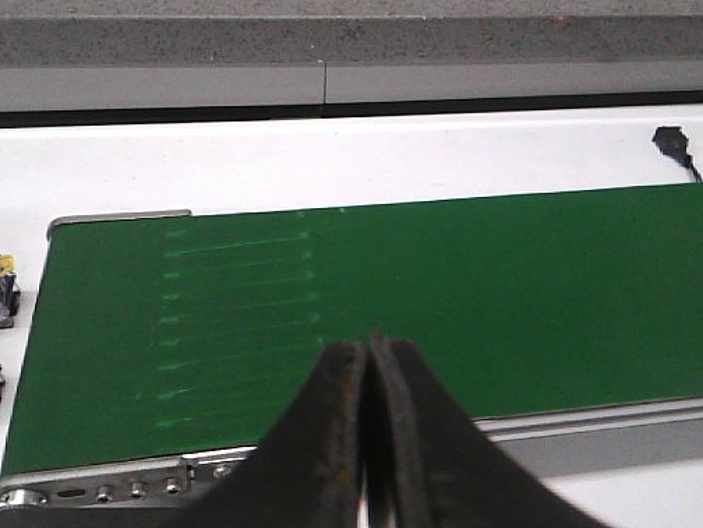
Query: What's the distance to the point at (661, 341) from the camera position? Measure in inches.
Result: About 14.1 in from the camera.
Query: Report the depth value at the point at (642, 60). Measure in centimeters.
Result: I'd say 58.1 cm.
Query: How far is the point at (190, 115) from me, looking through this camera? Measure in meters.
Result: About 0.574 m.
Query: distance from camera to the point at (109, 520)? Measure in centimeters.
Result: Depth: 29.4 cm.
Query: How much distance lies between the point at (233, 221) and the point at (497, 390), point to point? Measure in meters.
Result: Estimated: 0.176 m.
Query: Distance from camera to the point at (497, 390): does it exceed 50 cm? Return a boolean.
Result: false
